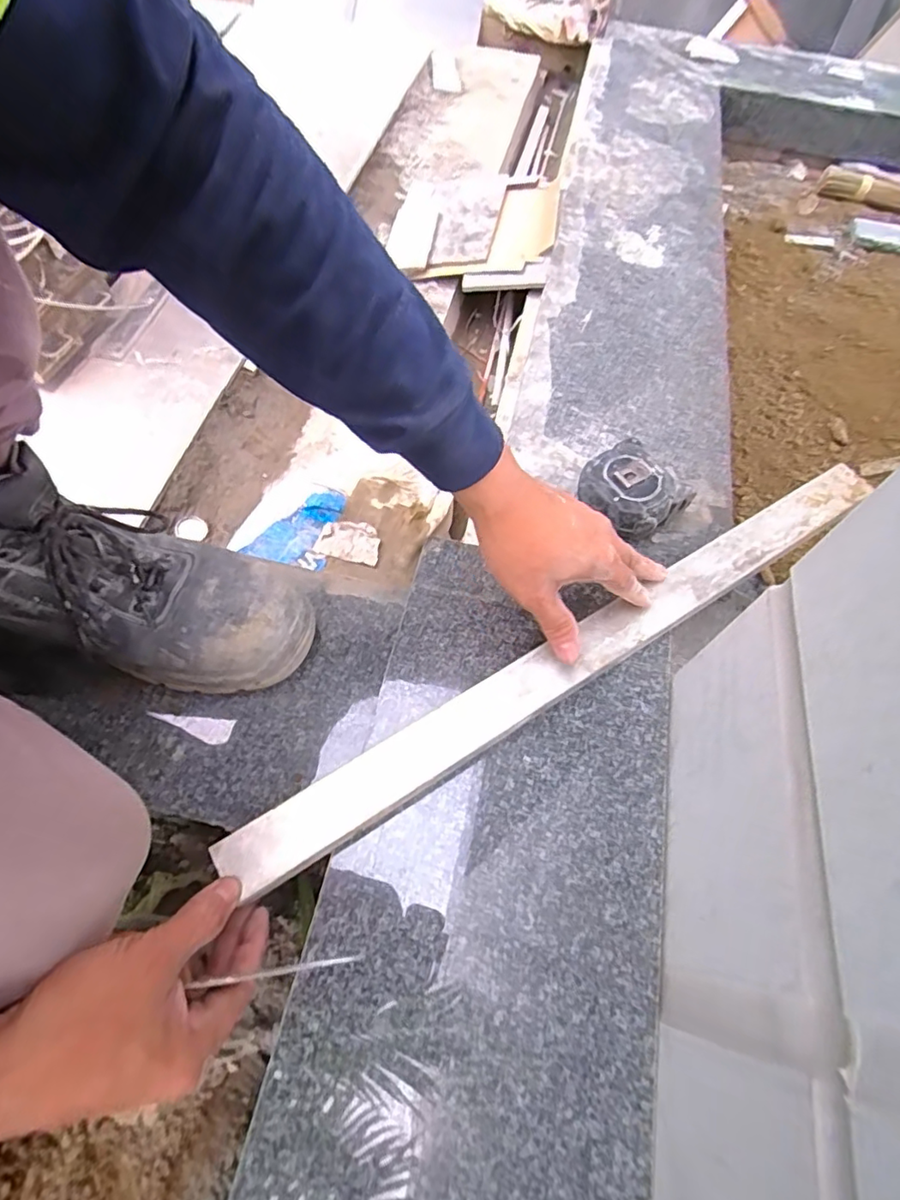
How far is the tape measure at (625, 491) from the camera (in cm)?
52.7
